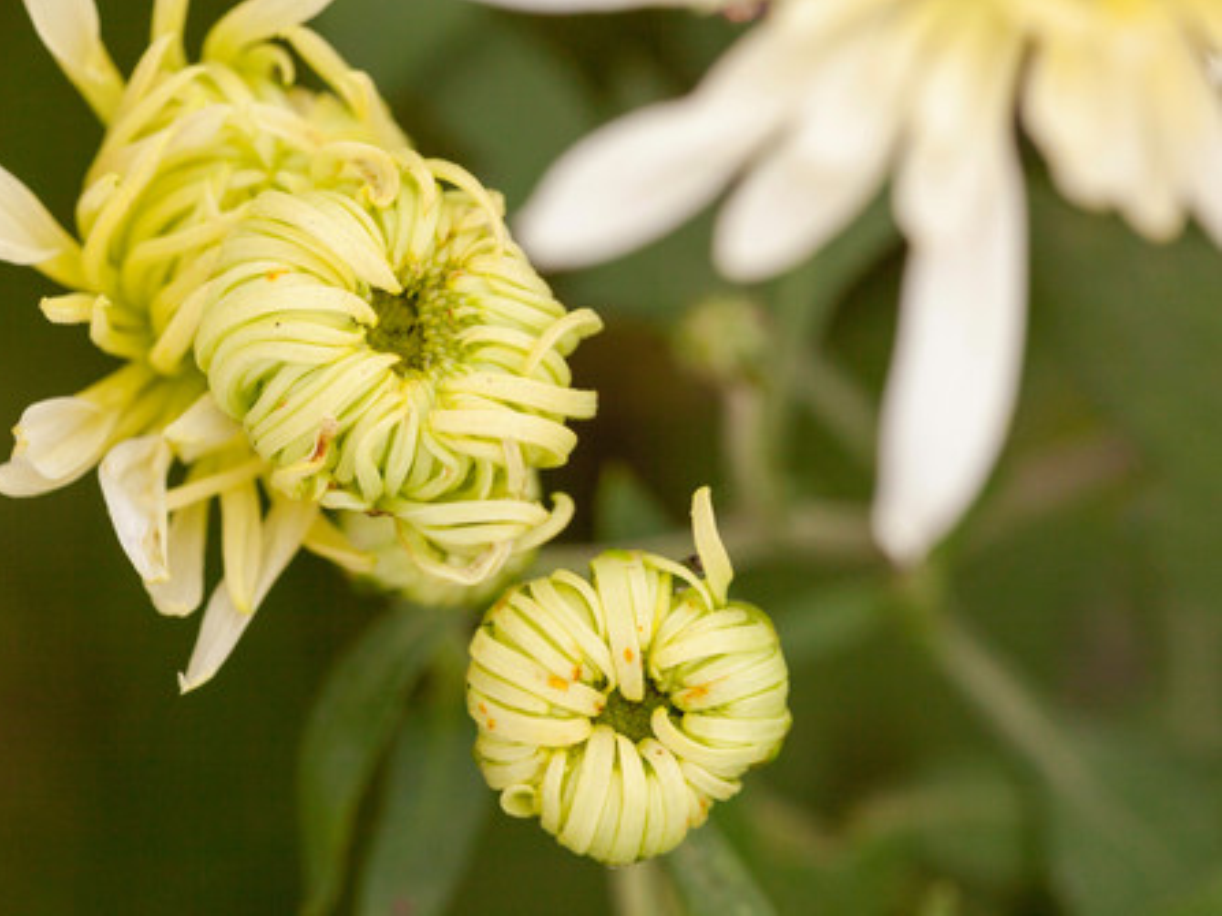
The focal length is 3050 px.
What is the distance between the white petal at (955, 367) and the chrysanthemum flower at (269, 310), measured point to point? [meters] Leave out the unit.
=> 0.038
Checking: how far is the spot at (941, 427) from my camera right now? [meters] Leave out the unit.
=> 0.166
Find the distance between the white petal at (955, 367) and the camera. [meters] Leave out the unit.
=> 0.168
For this image, determine the depth of the chrysanthemum flower at (269, 310). [meters] Leave out the unit.
=> 0.160
